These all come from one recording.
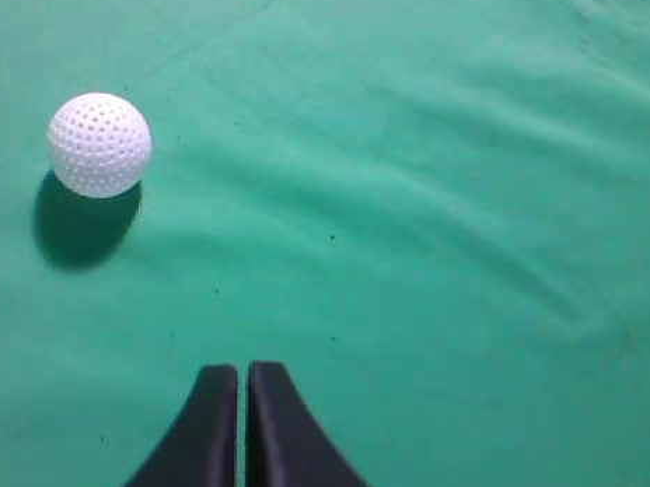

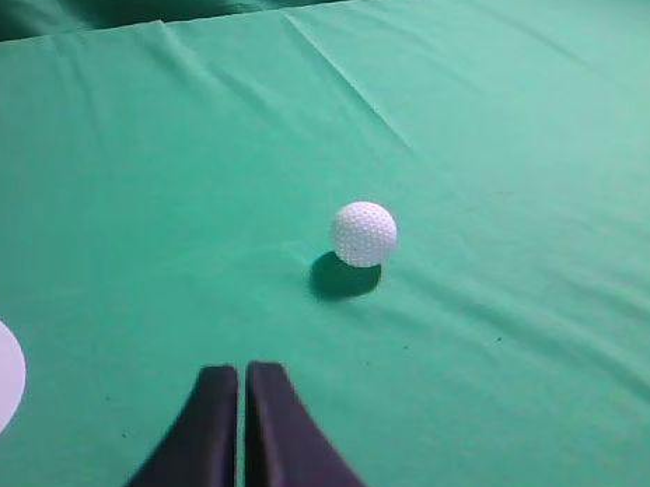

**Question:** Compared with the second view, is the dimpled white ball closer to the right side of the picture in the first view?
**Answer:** no

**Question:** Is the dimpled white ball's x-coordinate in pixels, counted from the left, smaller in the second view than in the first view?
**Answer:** no

